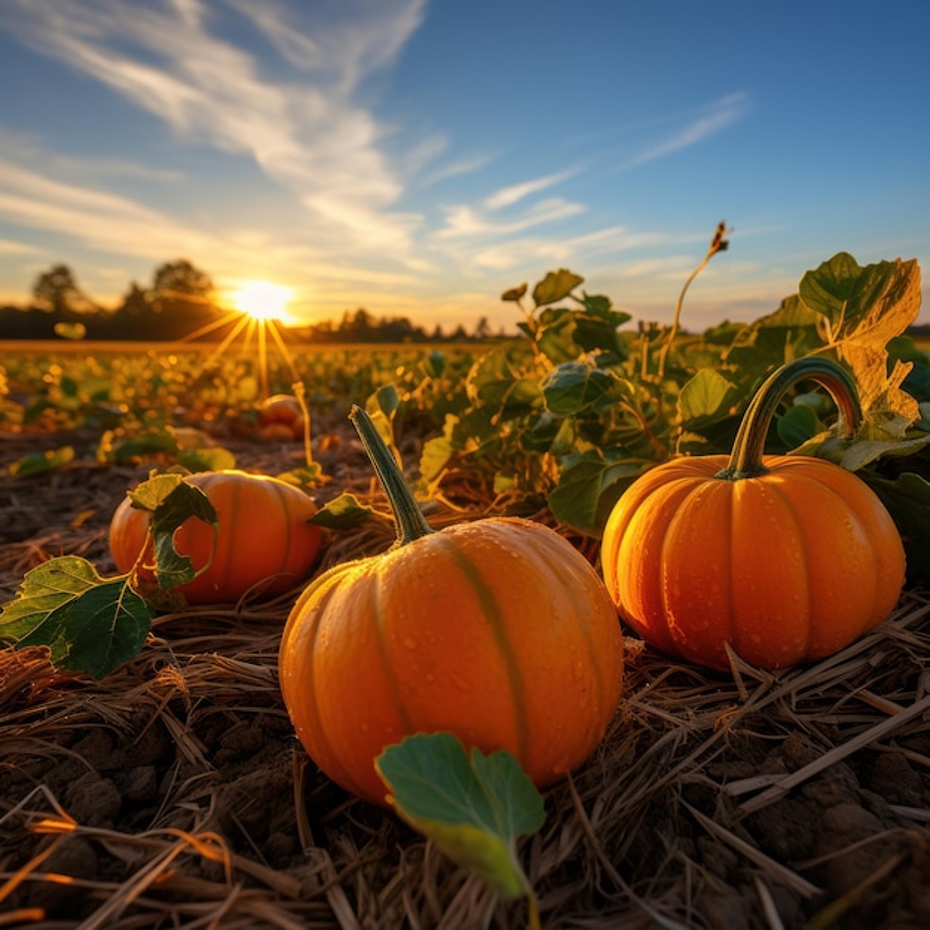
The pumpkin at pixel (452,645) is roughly 22.1 cm across.
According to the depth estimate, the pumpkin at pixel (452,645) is 64.3 cm from the camera.
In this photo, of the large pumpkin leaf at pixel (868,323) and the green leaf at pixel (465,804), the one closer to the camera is the green leaf.
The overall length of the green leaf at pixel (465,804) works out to 10.8 cm.
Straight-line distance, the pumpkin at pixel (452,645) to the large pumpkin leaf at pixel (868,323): 49.6 cm.
